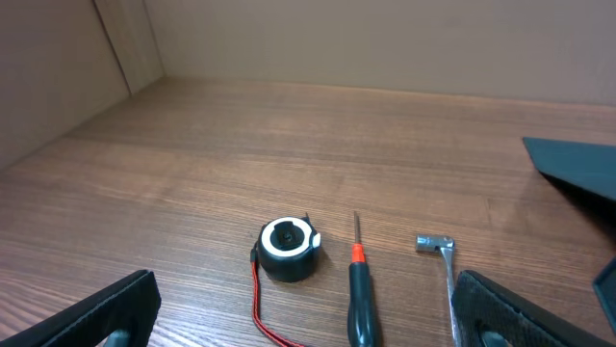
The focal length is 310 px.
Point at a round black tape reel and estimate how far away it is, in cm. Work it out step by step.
Position in the image: (290, 239)
Edge pixels: (288, 217), (288, 281)
Span in the image = 281 - 217 = 64 px
Real span ≈ 5.6 cm
Distance from the camera = focal length × real span / span in the image = 310 × 5.6 / 64 = 27.1 cm
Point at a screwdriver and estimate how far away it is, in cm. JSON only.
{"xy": [362, 327], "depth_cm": 22.0}
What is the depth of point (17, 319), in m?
0.256
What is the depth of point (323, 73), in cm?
61.2
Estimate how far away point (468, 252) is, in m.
0.292
